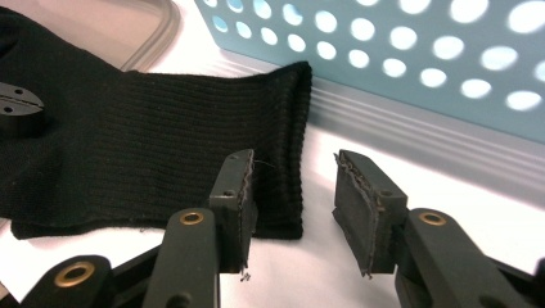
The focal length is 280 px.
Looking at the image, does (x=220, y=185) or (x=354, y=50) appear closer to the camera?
(x=220, y=185)

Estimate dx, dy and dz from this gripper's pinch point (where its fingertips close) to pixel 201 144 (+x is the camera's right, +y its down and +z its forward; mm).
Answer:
(-38, -13, 3)

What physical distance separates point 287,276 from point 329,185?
0.133ft

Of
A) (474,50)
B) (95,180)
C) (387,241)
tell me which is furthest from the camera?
(95,180)

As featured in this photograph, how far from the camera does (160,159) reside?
0.113m

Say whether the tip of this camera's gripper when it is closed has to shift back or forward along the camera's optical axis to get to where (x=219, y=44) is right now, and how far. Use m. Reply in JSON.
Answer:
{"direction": "forward", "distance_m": 0.050}

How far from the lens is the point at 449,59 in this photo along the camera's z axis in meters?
0.098

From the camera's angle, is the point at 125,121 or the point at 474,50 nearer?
the point at 474,50

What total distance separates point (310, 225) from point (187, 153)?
0.058 meters

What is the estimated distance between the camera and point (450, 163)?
11.5cm

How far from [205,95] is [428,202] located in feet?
0.344

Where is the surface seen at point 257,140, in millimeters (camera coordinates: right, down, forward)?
(-5, -6, 112)

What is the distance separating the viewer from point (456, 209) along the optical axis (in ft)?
0.349

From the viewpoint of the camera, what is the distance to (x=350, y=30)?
0.356 ft

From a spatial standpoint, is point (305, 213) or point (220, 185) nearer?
point (220, 185)

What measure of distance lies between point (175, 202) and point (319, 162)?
0.063 meters

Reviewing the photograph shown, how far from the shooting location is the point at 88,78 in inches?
6.04

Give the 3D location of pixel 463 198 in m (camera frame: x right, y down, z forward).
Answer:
(0.075, 0.017, 0.108)

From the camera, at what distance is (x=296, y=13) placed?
11.5cm

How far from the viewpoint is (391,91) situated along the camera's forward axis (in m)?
0.126

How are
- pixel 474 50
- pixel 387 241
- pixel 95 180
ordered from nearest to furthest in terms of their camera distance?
pixel 387 241, pixel 474 50, pixel 95 180

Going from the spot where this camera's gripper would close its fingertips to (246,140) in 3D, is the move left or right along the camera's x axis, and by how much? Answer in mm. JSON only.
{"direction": "left", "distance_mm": 19}

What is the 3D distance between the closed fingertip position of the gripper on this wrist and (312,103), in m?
0.045

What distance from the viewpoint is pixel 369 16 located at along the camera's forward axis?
3.89 inches

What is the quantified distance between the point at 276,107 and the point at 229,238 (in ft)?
0.201

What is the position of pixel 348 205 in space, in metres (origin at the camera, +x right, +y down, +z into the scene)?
(0.024, 0.016, 0.085)
